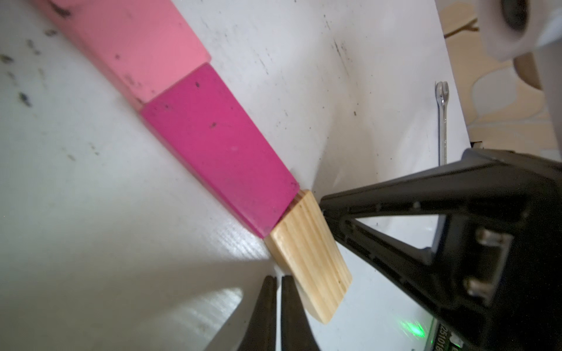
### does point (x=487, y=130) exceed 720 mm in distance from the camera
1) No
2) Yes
1

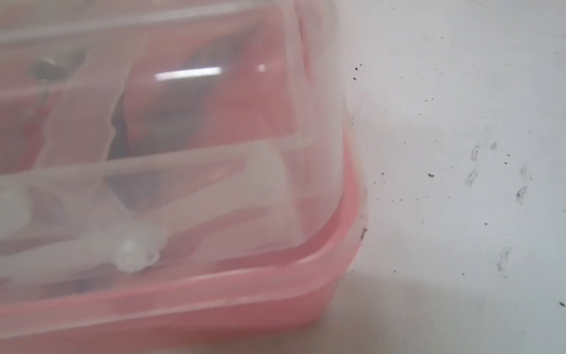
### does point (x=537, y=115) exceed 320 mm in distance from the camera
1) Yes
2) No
2

